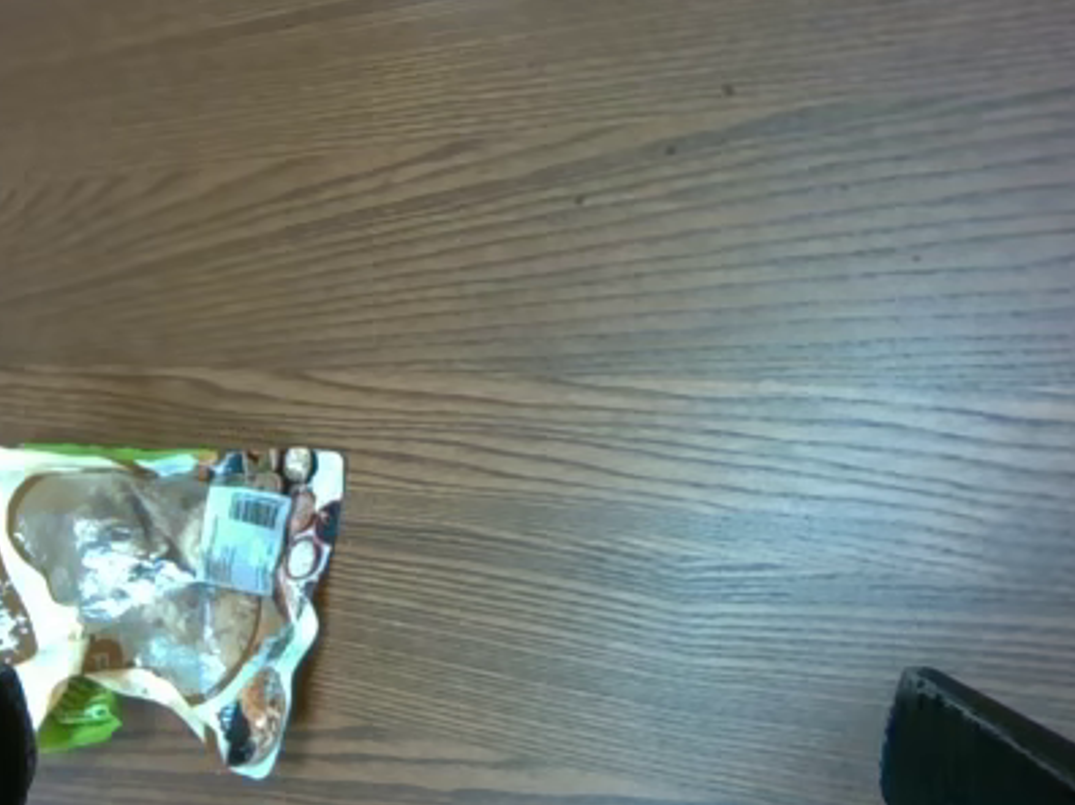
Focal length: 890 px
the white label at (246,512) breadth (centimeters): 4.1
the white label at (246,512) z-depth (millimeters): 443
